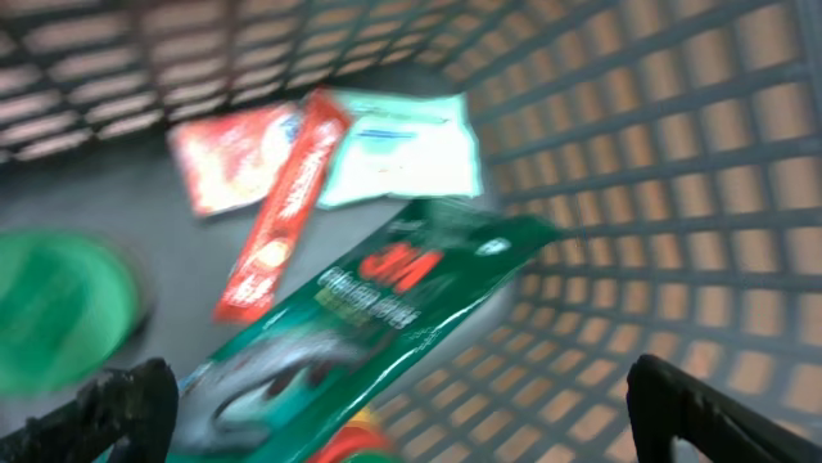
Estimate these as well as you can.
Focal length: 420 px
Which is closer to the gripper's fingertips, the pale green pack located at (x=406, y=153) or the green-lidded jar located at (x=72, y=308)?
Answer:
The green-lidded jar
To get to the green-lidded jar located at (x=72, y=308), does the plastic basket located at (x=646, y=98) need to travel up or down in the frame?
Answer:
Down
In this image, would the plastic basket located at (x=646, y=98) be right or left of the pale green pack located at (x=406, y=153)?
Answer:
Right
